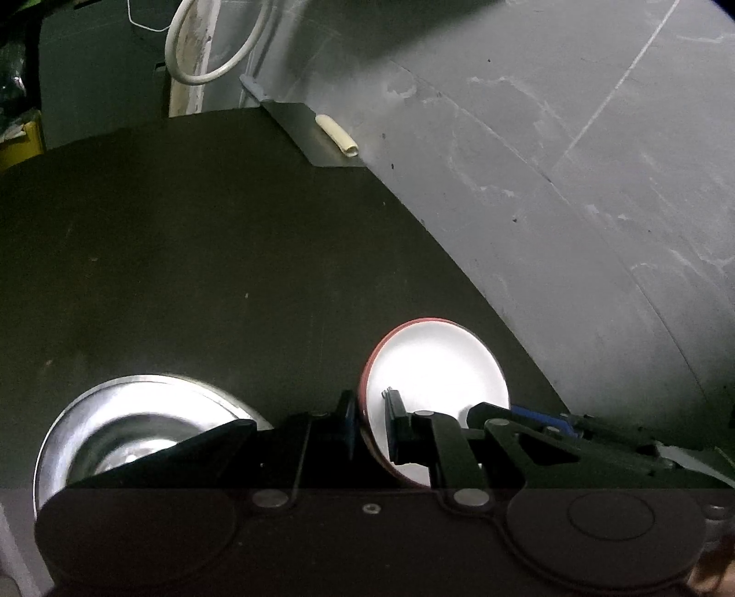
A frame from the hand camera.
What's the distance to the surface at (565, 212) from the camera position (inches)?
~10.5 in
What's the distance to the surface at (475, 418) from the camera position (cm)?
~17.8 cm
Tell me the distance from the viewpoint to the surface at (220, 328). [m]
~0.237 m
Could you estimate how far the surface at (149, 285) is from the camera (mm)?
~231 mm
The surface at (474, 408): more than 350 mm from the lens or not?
nope
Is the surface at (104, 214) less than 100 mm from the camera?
nope
